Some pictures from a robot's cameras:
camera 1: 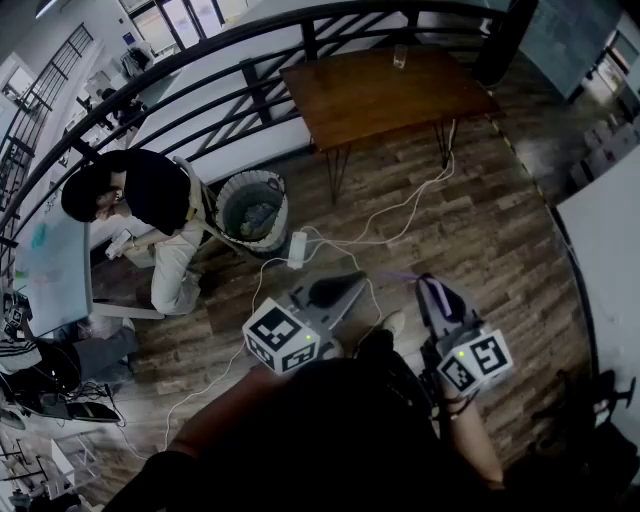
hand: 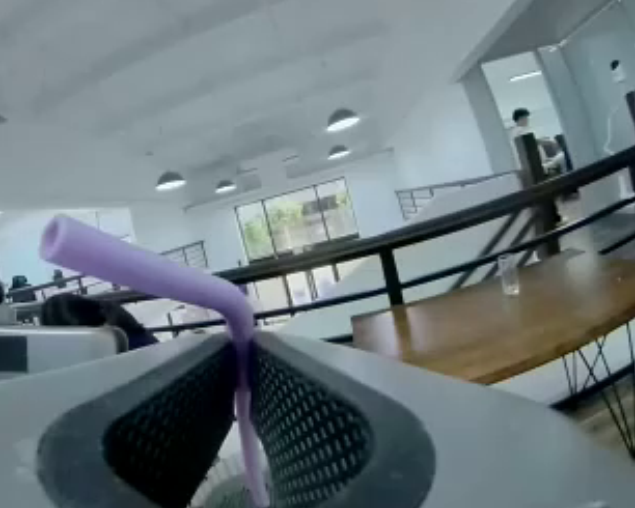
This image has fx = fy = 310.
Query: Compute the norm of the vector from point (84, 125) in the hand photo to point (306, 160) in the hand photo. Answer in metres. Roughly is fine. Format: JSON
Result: {"estimate_m": 5.1}
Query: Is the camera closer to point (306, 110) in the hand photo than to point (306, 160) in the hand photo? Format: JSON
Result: {"estimate": true}
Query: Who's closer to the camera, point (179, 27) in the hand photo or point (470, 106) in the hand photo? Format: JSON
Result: {"estimate": "point (179, 27) in the hand photo"}
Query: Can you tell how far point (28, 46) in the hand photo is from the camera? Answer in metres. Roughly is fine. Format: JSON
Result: {"estimate_m": 2.0}
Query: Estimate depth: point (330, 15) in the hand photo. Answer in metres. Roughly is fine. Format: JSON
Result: {"estimate_m": 3.6}
